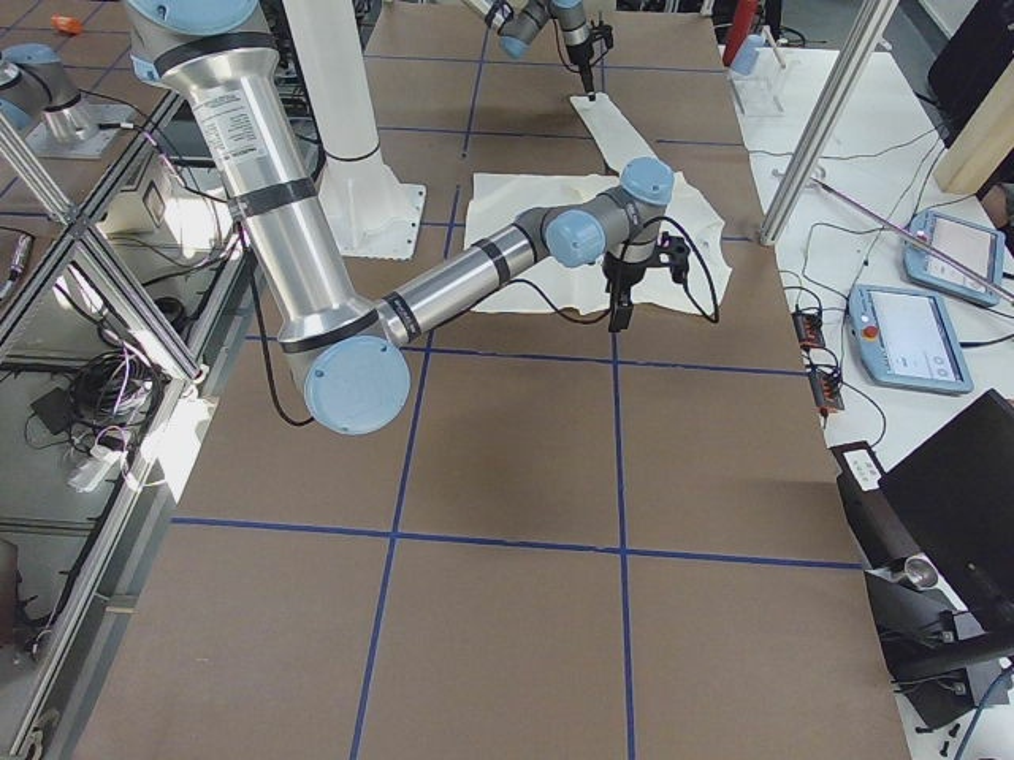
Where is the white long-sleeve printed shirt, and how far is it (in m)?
(495, 205), 1.512 m
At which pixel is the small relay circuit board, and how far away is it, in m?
(808, 326), 1.373 m
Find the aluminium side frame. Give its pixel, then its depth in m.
(125, 311), 1.746 m
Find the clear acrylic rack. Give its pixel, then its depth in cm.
(756, 76), 195.3 cm
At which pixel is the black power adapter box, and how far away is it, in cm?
(878, 521), 107.6 cm
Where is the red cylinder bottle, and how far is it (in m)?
(740, 26), 2.004 m
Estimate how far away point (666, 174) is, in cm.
81.1
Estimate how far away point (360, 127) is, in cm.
121.6
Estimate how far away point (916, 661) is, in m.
0.962
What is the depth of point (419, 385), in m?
1.199
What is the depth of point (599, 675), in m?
0.895
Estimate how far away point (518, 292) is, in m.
1.346
